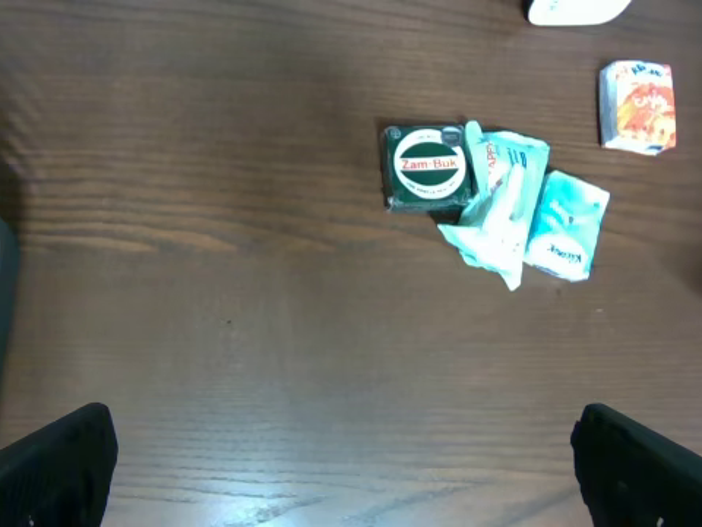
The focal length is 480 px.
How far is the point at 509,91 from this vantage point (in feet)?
1.350

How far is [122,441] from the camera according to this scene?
0.329 metres

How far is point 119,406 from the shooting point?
33.2cm

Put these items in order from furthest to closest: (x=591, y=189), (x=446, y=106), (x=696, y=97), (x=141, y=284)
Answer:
(x=696, y=97) → (x=446, y=106) → (x=591, y=189) → (x=141, y=284)

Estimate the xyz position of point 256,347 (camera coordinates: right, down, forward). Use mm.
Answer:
(-70, 62, 351)

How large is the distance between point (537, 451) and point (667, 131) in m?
0.278

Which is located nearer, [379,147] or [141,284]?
[141,284]

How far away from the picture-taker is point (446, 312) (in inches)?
14.70

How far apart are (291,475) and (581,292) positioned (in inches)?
10.58

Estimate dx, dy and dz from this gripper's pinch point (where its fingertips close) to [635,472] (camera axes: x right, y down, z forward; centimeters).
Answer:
(4.9, -0.1, -1.9)

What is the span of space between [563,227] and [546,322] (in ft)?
0.253

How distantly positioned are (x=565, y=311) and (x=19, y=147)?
1.460 feet

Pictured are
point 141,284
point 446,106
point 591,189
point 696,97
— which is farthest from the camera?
point 696,97

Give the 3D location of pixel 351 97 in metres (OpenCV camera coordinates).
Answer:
(0.000, -0.137, 0.393)

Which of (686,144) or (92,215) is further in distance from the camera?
(686,144)

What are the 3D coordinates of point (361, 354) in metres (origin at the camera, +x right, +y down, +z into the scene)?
(0.008, 0.069, 0.360)

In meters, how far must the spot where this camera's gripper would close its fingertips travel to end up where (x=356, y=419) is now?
0.269

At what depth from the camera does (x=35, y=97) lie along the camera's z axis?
1.184ft

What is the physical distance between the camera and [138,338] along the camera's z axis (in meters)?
0.342

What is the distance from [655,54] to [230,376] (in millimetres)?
467

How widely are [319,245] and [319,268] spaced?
0.72 inches

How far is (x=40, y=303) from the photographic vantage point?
1.106 feet

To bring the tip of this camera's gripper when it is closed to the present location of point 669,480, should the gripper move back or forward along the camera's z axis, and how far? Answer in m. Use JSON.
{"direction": "back", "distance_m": 0.026}

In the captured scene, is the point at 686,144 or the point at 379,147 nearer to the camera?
the point at 379,147

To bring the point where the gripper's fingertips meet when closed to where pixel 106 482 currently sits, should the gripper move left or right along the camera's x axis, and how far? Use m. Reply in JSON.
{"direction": "left", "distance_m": 0.045}

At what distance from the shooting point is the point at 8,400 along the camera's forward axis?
32.5cm

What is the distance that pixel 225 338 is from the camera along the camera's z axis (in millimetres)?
349
